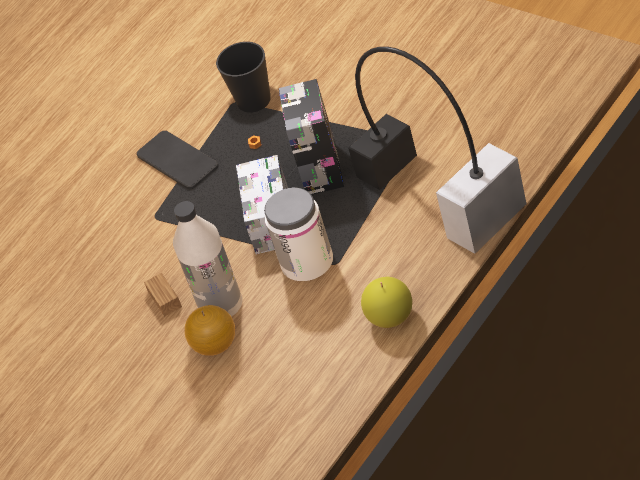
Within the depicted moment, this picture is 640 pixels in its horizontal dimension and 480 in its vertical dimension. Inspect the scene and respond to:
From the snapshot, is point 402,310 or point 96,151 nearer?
point 402,310

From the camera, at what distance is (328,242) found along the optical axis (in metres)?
2.993

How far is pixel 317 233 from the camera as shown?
294.5 centimetres

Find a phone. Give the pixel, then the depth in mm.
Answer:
(177,159), 3230 mm

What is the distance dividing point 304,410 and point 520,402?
312mm

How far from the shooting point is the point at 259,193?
3042mm

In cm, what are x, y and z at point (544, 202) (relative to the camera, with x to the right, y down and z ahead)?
(46.1, -7.7, 406.3)

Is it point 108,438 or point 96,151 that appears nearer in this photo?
point 108,438

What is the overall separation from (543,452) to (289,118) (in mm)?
637

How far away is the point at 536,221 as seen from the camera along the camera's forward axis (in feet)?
13.230

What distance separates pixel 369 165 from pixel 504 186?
0.766 feet

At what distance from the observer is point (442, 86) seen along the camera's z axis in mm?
2807

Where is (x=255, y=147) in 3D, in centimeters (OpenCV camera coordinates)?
(-10.5, -15.0, 321.6)

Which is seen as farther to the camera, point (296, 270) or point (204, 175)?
point (204, 175)

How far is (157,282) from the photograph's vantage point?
3035 mm

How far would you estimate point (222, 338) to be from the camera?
2905 mm

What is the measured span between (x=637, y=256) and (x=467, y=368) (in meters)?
0.475

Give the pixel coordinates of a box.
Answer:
[311,137]

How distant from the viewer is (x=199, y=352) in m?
2.922
